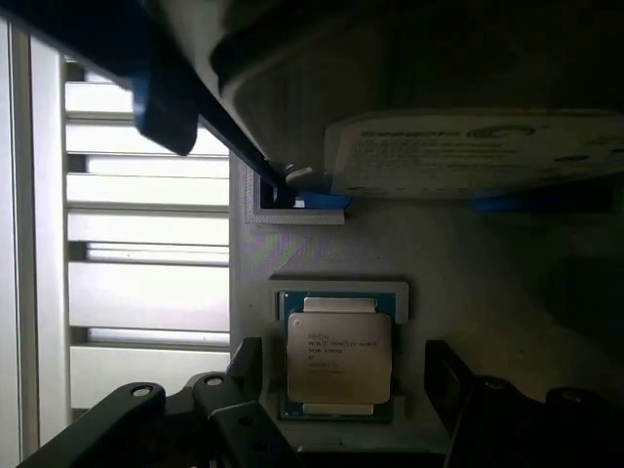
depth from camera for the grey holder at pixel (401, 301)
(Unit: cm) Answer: About 15.5 centimetres from the camera.
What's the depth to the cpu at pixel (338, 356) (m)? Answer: It's about 0.154 metres away.
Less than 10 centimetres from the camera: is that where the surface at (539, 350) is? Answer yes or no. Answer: no
